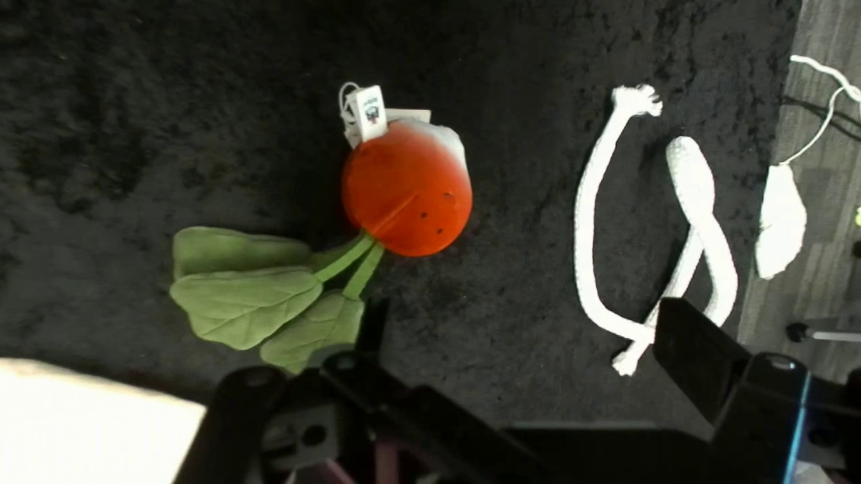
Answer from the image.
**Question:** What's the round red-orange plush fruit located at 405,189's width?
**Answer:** About 72 mm

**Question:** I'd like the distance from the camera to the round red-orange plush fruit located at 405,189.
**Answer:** About 260 mm

